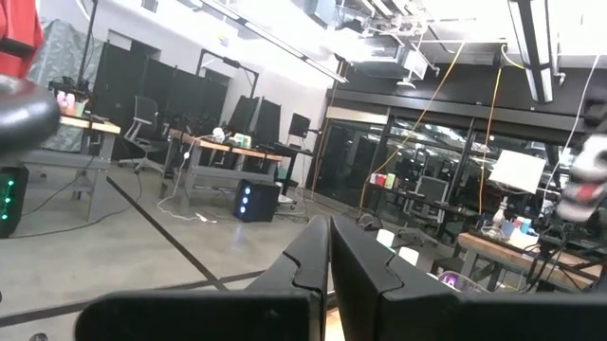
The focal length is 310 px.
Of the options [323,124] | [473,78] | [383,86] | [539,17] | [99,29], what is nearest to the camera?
[539,17]

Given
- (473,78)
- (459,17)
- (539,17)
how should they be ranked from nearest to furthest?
(539,17) < (459,17) < (473,78)

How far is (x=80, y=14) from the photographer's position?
11.883ft

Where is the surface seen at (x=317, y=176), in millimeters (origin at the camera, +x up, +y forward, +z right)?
(-60, 5726, 218)

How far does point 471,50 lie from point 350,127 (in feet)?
7.048

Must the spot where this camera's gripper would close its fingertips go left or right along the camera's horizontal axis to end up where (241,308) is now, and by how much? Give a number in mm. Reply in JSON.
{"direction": "left", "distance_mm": 17}

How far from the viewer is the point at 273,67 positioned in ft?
16.673

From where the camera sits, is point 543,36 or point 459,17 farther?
point 459,17

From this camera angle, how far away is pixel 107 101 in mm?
3907

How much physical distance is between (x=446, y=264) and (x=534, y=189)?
0.996 meters

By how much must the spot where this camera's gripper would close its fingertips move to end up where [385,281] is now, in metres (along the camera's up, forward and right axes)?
(-0.003, -0.048, 0.006)

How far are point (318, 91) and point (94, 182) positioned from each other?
3953mm

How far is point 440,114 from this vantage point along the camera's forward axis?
462.6 cm

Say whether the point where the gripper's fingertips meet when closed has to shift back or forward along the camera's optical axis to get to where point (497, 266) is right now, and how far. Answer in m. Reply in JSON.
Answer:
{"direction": "forward", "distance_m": 1.740}

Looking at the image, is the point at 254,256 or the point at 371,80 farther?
the point at 371,80

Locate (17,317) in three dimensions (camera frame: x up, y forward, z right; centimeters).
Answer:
(-68.0, 143.3, -135.5)

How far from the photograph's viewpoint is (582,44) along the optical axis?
3247mm

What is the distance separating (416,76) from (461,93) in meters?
0.695

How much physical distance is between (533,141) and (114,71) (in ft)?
17.939

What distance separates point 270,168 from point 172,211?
1285mm

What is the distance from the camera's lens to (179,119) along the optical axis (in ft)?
12.036

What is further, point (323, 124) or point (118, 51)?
point (323, 124)

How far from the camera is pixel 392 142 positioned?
5.044 m

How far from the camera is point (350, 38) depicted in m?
4.403

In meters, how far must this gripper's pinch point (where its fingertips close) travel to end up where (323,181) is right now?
5.546

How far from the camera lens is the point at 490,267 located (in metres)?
1.940

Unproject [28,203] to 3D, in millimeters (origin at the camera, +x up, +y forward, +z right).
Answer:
(-254, 2585, -2357)
